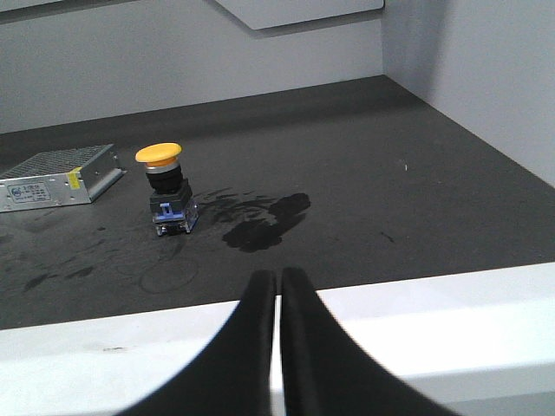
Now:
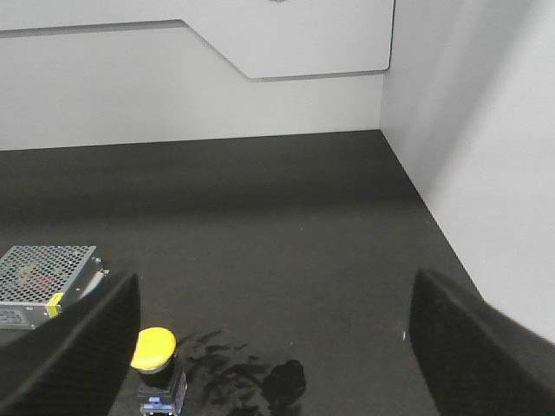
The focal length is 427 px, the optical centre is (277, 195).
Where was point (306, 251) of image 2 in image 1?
[312, 141]
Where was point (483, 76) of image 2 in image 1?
out of view
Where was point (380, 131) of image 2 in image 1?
[384, 75]
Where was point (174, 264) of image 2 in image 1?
[187, 161]
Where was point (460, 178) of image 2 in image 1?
[452, 46]
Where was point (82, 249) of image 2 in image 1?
[101, 146]
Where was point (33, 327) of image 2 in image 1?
[56, 203]
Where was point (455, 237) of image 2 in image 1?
[456, 108]
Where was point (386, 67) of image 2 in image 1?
[381, 5]
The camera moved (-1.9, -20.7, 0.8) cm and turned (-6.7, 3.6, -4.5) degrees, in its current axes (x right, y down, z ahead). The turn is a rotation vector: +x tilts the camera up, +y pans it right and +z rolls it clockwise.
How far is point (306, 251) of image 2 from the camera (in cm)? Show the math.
Same point in image 1: (312, 141)
Lens distortion: small
Corrected for the turn = (312, 141) rotated by (6.7, -3.6, 4.5) degrees = (292, 92)
Shift in y = 92 - 251 = -159 px
Pixels from centre = 92 - 195 = -103 px
Depth = (focal length * move down - pixels from centre * move ahead) / shift = (427 * (-20.7) - (-103) * 0.8) / (-159) = (-8838.9 - (-82.4)) / (-159) = -8756.5 / (-159) = 55.1 cm
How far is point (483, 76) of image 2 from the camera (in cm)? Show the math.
Same point in image 1: out of view, so can't triangulate
Depth: about 44.1 cm
